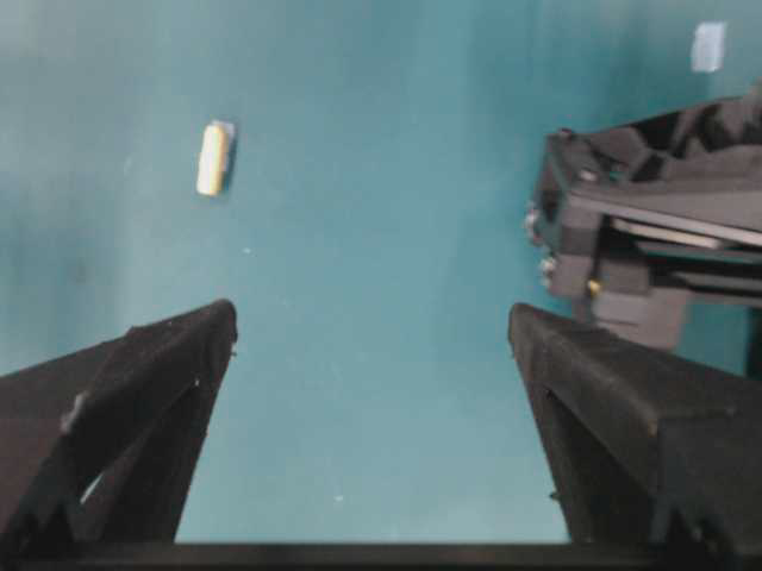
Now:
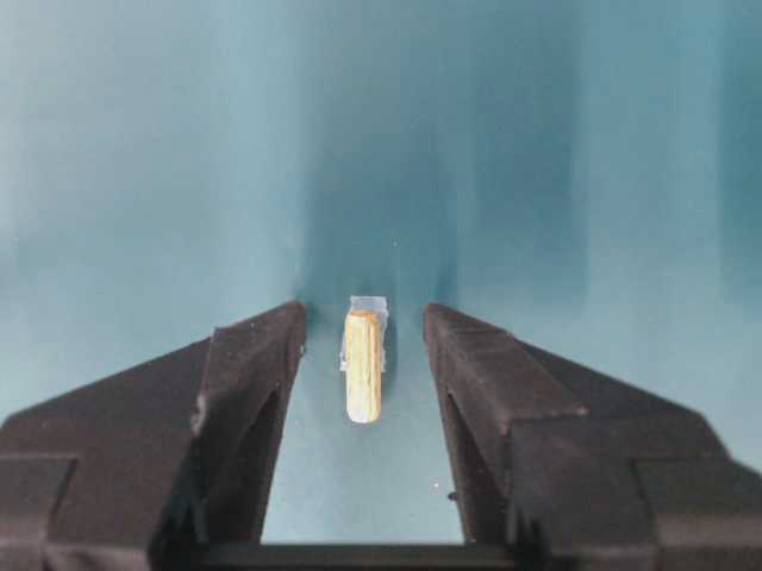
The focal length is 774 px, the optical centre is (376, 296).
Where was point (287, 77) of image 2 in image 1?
out of view
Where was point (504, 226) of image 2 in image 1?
[313, 93]
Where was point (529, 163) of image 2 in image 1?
[332, 58]
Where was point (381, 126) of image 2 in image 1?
[248, 21]
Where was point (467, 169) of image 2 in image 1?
[295, 55]
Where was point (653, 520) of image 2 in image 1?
on the gripper
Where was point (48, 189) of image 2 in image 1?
[41, 24]
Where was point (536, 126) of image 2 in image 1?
[338, 37]
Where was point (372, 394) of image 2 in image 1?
[214, 178]
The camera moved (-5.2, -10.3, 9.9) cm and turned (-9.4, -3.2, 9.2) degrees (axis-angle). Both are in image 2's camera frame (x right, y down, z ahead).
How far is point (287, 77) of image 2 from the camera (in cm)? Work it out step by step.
Match in image 1: out of view, so can't triangulate
Depth ~ 16.8 cm
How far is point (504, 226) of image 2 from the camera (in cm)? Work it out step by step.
Match in image 1: (313, 93)
Lens distortion: small
Without the rotation = (313, 93) rotated by (9.4, 3.2, -9.2) degrees = (310, -38)
Shift in y = -38 - 226 = -264 px
Pixels from centre = -38 - 296 = -334 px
Depth = (focal length * move down - pixels from centre * move ahead) / shift = (774 * (-10.3) - (-334) * 9.9) / (-264) = (-7972.2 - (-3306.6)) / (-264) = -4665.6 / (-264) = 17.7 cm
